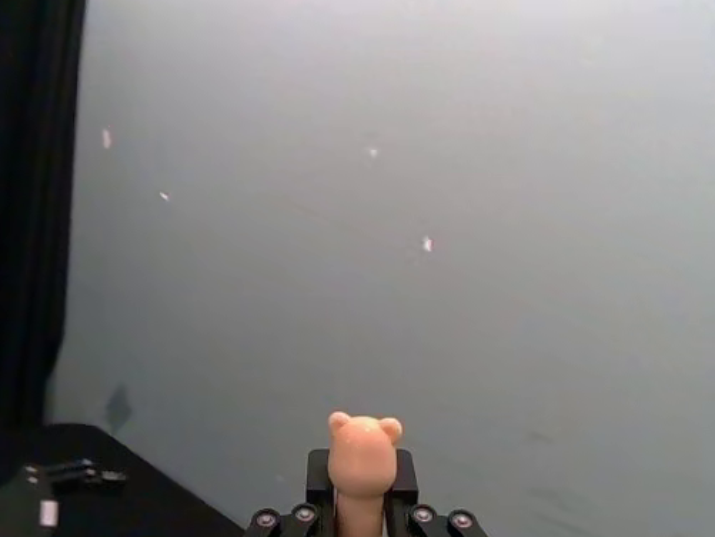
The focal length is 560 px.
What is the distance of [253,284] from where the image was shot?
0.66 meters

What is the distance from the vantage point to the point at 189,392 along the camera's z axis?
72.1 centimetres

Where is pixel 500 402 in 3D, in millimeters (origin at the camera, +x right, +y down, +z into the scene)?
(119, 112, 472)

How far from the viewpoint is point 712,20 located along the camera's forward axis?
1.304 feet

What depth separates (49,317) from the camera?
0.92 metres

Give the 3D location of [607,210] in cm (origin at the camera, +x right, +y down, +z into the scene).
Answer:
(18.8, -4.3, 43.1)

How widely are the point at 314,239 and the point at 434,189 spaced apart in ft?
0.49

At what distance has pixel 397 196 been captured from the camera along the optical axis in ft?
1.79

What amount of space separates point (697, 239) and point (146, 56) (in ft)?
2.48

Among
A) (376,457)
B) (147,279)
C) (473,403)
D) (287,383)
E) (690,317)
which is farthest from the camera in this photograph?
(147,279)

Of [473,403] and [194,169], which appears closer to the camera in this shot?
[473,403]

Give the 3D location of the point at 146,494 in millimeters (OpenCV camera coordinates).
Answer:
(-261, 279, 671)

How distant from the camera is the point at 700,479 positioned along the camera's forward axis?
38.4 centimetres

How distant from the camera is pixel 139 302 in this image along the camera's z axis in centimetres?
80.1

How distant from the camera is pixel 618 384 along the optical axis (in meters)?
0.42

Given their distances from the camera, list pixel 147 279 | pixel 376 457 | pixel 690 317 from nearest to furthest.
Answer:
pixel 376 457, pixel 690 317, pixel 147 279

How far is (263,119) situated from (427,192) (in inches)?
9.81

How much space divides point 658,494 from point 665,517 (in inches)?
0.61

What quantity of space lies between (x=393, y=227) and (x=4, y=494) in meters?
0.38

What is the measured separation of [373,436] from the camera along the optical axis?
139mm

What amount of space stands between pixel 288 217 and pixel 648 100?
36.4 centimetres

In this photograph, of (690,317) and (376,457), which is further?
(690,317)
